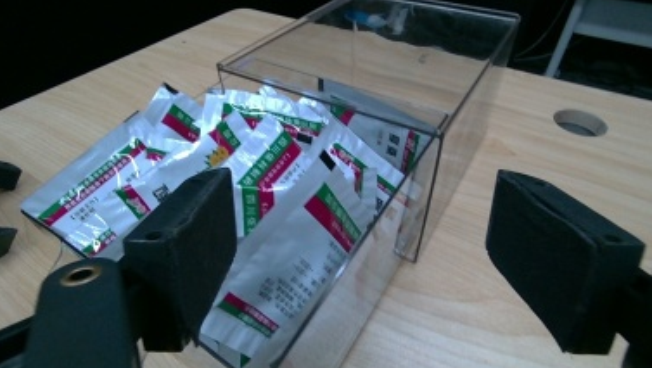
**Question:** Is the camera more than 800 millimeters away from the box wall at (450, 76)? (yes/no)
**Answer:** No

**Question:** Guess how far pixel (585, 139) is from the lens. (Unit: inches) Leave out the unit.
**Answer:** 14.1

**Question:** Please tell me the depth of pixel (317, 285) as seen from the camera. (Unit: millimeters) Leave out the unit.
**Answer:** 167

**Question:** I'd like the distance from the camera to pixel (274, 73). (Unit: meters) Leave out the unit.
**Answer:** 0.250

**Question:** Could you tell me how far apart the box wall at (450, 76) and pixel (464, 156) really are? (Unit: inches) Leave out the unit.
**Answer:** 4.1

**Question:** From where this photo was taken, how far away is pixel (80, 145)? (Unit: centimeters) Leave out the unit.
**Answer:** 37.5

